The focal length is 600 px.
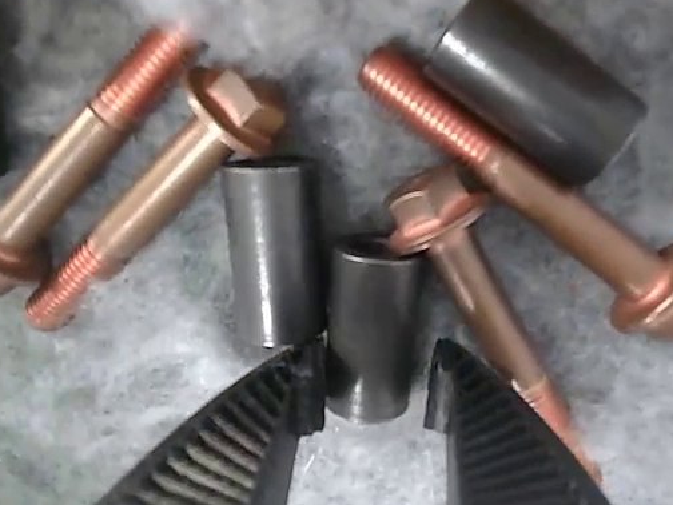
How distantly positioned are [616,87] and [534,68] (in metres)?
0.015

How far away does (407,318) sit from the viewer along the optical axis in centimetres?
11.8

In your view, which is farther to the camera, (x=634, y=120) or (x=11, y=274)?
(x=11, y=274)

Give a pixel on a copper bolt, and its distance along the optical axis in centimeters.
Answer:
(469, 275), 11.2 centimeters

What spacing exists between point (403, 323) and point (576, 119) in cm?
4.9

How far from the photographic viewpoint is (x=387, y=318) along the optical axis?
0.115 meters

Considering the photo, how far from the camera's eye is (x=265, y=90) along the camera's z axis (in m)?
0.115

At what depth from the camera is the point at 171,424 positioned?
145mm

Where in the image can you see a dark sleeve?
(371, 303)

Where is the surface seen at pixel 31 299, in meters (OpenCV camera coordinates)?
(-0.067, 0.011, 0.139)

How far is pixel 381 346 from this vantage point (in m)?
0.117

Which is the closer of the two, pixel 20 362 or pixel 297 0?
pixel 297 0

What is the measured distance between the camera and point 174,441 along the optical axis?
0.098m

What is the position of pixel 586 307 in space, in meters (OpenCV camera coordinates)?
(0.051, 0.011, 0.118)

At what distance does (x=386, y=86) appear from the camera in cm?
10.8

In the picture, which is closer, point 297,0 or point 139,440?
point 297,0

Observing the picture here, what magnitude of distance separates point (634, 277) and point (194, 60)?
92 millimetres

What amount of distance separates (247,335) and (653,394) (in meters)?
0.085

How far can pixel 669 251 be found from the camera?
0.350 ft
